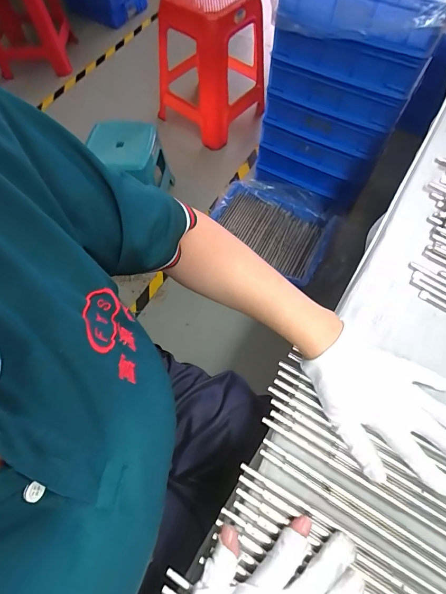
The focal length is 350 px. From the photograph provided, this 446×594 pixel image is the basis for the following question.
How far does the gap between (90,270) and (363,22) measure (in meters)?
0.962

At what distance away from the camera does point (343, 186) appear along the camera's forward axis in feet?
4.053

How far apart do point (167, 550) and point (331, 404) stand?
271 mm

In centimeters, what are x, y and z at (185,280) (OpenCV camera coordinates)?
(-4.1, -1.8, 38.1)

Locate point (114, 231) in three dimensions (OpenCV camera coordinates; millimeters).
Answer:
(-88, -53, 279)

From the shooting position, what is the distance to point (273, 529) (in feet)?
0.997

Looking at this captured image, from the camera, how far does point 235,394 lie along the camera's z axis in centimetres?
47.9

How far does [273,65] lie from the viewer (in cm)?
106.0

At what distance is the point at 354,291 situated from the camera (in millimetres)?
414

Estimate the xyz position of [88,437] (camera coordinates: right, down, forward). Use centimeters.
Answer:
(-7.9, 8.2, 20.2)

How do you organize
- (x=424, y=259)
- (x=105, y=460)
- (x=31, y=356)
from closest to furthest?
(x=31, y=356) < (x=105, y=460) < (x=424, y=259)

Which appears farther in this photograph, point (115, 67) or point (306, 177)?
point (115, 67)

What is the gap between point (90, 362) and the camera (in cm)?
21.1

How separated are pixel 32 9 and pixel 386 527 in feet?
7.515

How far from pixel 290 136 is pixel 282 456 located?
1.133 metres

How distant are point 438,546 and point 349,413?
12.7 cm

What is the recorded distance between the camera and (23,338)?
0.594 feet

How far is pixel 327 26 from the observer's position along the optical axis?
887 mm

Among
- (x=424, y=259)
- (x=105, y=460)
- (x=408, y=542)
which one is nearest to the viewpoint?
(x=105, y=460)

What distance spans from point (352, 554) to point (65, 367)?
274 mm

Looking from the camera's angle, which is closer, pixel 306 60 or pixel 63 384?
pixel 63 384

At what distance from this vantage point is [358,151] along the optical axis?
1.101m
